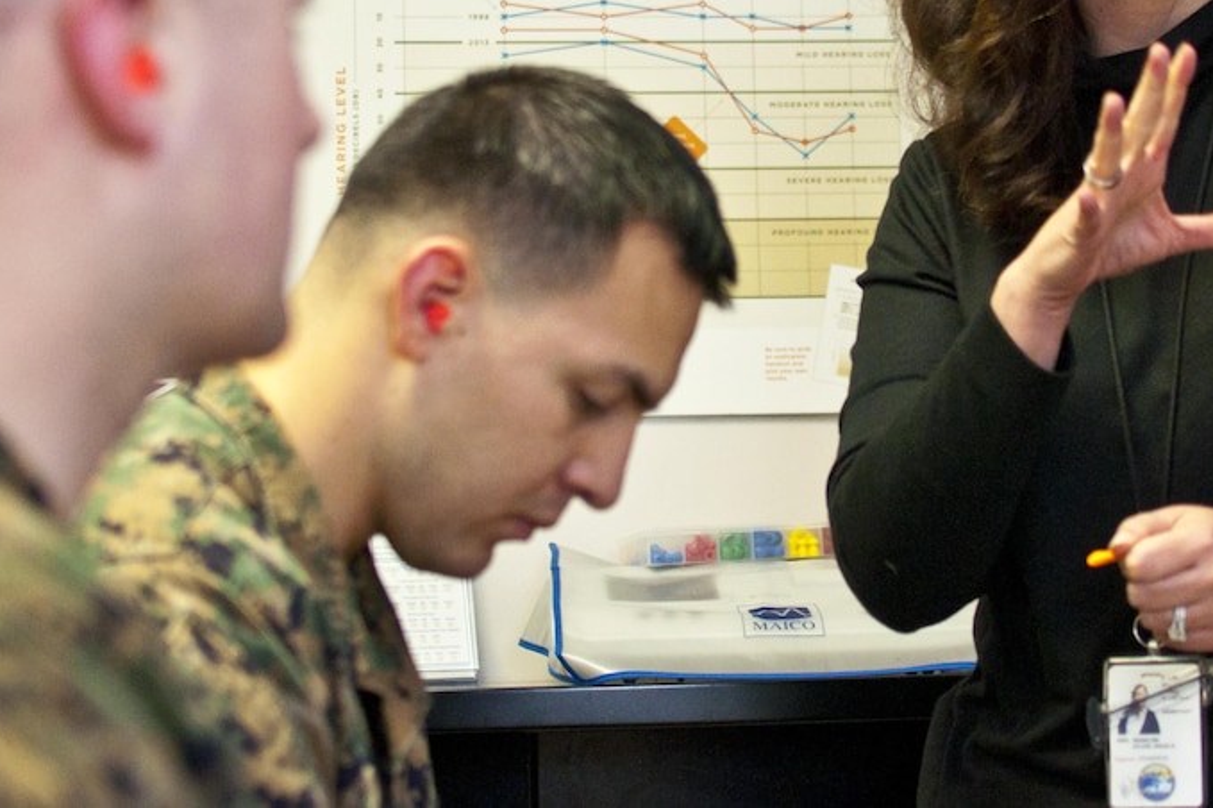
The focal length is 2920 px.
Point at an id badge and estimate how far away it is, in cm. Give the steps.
Pixel: (1154, 728)
Opposite edges: (1154, 655), (1154, 807)
Span in pixels = 807 - 655 = 152 px
Actual span ≈ 9.1 cm
Distance = focal length * actual span / span in pixels = 2920 * 9.1 / 152 = 174.8 cm
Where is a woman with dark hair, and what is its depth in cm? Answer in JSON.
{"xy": [1160, 361], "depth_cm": 182.7}
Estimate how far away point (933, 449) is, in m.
1.781
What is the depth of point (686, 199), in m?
1.648
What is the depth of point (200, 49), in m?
1.112
